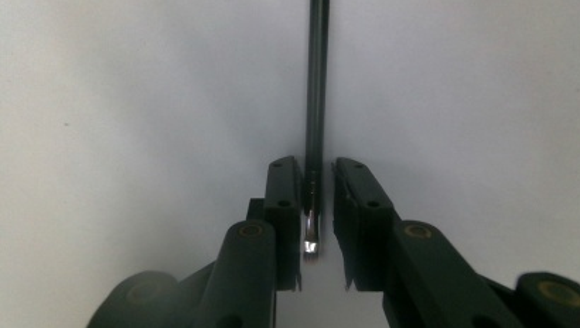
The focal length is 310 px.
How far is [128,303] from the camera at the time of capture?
5.2 centimetres

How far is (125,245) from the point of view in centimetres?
11.7

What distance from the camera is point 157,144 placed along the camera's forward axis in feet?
0.348

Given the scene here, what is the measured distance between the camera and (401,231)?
6.6cm

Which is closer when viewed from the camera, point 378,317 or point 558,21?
point 558,21

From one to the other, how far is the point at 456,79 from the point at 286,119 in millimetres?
55

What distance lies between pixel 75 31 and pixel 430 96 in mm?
116

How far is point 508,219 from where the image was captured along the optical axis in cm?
10.9

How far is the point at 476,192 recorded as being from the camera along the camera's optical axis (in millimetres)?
107

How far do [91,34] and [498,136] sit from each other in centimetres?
13.7

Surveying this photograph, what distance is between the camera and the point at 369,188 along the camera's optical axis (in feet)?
0.246

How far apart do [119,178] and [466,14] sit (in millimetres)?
126

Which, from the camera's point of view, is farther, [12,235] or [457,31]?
[12,235]

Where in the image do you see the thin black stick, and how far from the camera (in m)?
[316,79], 0.096 m

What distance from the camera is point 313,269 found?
0.383 feet

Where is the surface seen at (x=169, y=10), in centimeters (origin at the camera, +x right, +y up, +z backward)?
(-3.8, 4.8, -9.5)

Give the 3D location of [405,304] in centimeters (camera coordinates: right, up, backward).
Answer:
(2.3, -2.8, -6.0)
